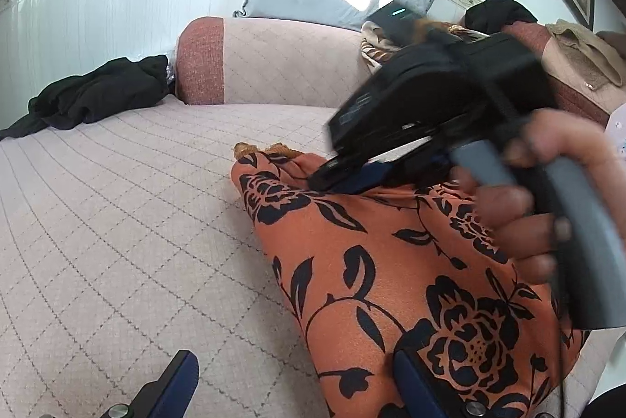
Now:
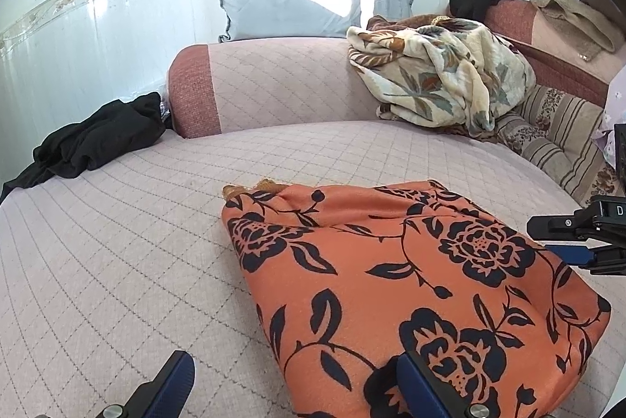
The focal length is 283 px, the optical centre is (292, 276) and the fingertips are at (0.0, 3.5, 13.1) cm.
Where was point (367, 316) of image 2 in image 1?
[397, 276]
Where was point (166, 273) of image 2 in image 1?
[166, 222]
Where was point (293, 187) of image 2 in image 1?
[306, 155]
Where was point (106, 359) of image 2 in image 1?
[90, 307]
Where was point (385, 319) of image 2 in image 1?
[413, 282]
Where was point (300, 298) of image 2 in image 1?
[330, 251]
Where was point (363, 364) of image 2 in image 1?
[394, 324]
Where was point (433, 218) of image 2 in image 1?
[441, 198]
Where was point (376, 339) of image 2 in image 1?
[405, 300]
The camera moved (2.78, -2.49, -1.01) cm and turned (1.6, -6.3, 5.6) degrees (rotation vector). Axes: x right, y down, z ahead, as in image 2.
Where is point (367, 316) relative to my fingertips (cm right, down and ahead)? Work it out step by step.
In image 1: (397, 276)
Lens distortion: small
Without the rotation = (397, 276) rotated by (-1.6, 6.3, -5.6) degrees = (434, 272)
Parallax in x = 434 - 367 = 67 px
Pixels from centre = 434 - 292 = 142 px
Depth = (focal length * move right - pixels from centre * move ahead) / parallax = (283 * 2.78 - 142 * (-1.01)) / 67 = (786.74 - (-143.42)) / 67 = 930.16 / 67 = 13.9 cm
Right of the camera = (x - centre x) * depth / focal length = (367 - 292) * 13.9 / 283 = 3.7 cm
Down from the camera = (y - centre y) * depth / focal length = (316 - 276) * 13.9 / 283 = 2.0 cm
Offset = (right, down, depth) - fingertips = (3.7, 2.0, 13.9) - (0.0, 3.5, 13.1) = (3.7, -1.5, 0.8) cm
Between the fingers? maybe
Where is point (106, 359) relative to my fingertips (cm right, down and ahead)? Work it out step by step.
In image 1: (90, 307)
Lens distortion: too large to triangulate
Estimated depth: about 16.7 cm
Right of the camera: about -13.6 cm
Down from the camera: about 6.0 cm
Offset = (right, down, depth) - fingertips = (-13.6, 6.0, 16.7) - (0.0, 3.5, 13.1) = (-13.6, 2.5, 3.6) cm
Between the fingers? no
